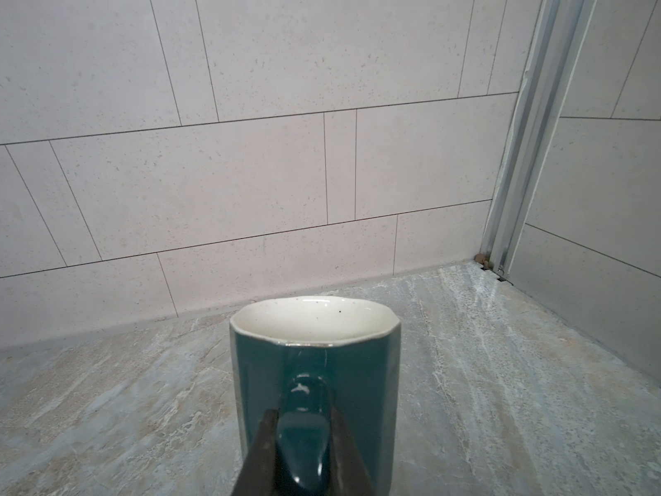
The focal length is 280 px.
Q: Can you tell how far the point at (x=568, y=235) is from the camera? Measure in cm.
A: 37cm
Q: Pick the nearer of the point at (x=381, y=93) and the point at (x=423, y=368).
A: the point at (x=423, y=368)
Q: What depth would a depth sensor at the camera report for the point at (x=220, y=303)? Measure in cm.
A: 36cm
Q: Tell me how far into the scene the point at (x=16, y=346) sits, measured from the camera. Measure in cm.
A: 30cm
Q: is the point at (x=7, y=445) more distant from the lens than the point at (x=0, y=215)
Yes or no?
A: no
